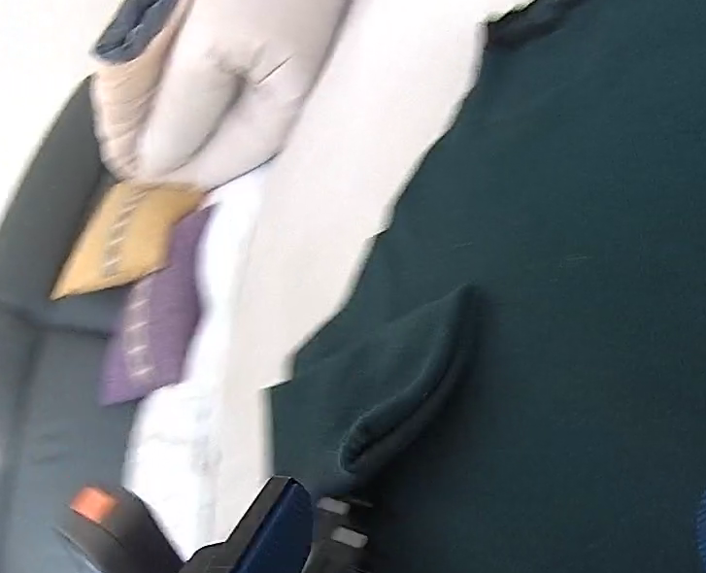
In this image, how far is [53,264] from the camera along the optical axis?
1817mm

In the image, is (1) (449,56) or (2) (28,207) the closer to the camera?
(1) (449,56)

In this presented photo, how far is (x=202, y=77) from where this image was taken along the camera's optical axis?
972 millimetres

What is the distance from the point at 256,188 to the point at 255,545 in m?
1.19

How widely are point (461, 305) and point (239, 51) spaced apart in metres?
0.83

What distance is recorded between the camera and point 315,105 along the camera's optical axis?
3.045ft

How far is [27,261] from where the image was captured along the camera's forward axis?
1788 millimetres

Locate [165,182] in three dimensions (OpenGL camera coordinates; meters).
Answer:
(-0.465, 0.253, -1.400)

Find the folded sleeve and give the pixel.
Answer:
[415, 382]

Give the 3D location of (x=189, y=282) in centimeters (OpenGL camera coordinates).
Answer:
(-34.3, 1.3, -121.9)

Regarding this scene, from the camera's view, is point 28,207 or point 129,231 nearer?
point 129,231

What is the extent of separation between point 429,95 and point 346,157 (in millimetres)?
184

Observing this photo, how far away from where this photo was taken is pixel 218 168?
124.1 centimetres

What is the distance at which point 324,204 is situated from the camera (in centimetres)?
59.8

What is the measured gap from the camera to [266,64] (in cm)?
94.3

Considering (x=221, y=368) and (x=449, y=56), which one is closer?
(x=449, y=56)

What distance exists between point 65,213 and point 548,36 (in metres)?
1.98

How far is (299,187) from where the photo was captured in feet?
2.57
